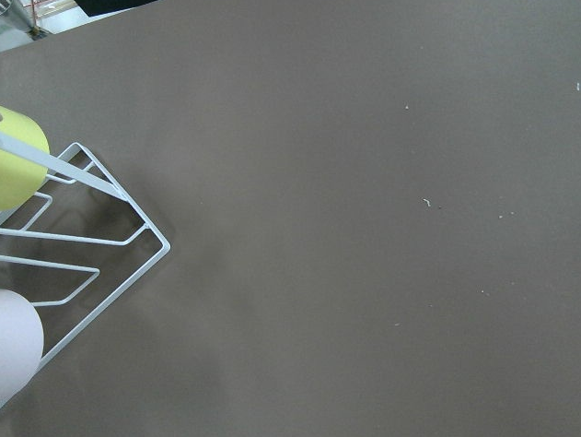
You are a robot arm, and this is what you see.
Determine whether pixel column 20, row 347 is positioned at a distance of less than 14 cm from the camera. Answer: nope
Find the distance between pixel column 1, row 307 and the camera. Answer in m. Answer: 0.271
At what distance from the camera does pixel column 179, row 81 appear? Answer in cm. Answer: 40.4
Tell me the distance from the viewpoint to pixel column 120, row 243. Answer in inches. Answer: 14.2
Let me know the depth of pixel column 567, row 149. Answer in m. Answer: 0.357
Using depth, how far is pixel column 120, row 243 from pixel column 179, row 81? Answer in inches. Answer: 6.3
